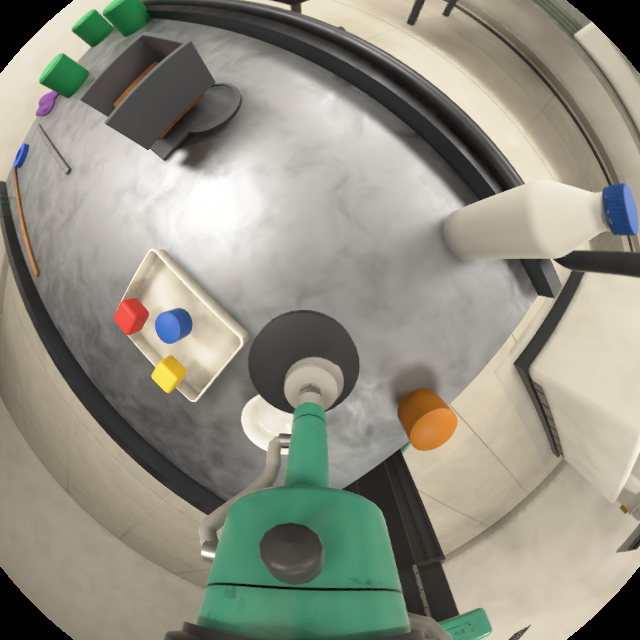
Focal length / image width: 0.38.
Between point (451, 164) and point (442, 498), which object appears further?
point (442, 498)

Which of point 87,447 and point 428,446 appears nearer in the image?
point 428,446

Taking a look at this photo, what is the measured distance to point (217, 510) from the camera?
6.1 centimetres

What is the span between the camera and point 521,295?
29.6 cm

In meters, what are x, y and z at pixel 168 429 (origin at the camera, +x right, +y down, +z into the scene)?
(-0.265, 0.191, 0.338)

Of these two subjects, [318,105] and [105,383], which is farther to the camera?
[105,383]

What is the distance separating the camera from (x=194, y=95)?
0.617ft

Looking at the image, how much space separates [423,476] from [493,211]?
183.2cm

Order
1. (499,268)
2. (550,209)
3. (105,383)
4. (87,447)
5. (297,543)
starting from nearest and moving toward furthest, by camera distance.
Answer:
1. (297,543)
2. (550,209)
3. (499,268)
4. (105,383)
5. (87,447)

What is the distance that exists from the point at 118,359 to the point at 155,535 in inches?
137.20

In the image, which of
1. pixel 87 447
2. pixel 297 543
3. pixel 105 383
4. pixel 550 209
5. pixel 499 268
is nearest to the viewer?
pixel 297 543

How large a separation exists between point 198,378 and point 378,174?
37.1cm

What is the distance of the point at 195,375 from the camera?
0.314m

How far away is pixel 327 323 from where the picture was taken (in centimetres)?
16.1

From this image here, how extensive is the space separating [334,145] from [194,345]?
1.072 feet

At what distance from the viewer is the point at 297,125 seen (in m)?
0.251

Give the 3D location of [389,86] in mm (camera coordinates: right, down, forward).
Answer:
(90, -302, 202)

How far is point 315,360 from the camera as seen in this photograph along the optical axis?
0.532ft

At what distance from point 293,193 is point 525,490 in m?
3.432

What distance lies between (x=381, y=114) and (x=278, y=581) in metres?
0.412

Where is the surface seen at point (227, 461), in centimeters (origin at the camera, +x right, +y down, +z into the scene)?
(-15.9, 24.3, 34.9)

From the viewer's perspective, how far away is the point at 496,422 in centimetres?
132.1

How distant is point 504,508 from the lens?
1608 millimetres
